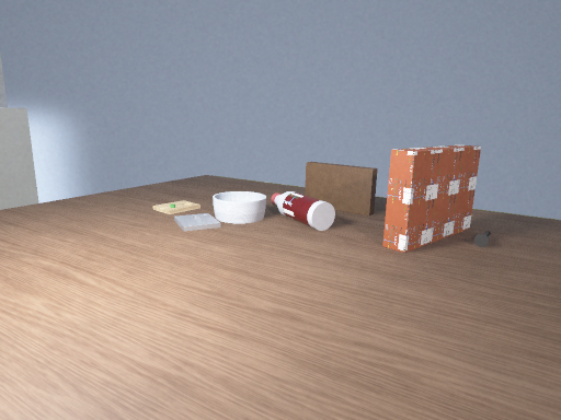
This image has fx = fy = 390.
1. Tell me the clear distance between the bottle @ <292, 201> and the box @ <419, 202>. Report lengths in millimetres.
127
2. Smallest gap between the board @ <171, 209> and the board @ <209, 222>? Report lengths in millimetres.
54
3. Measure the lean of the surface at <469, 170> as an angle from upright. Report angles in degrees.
0
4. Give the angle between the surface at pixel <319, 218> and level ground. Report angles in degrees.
90
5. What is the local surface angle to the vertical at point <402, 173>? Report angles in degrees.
0
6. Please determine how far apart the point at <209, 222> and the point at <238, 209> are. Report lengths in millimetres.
64
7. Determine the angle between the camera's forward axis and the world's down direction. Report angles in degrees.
76
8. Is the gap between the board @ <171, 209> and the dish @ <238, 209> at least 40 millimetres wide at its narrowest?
yes
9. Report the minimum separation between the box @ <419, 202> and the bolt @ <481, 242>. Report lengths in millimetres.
48
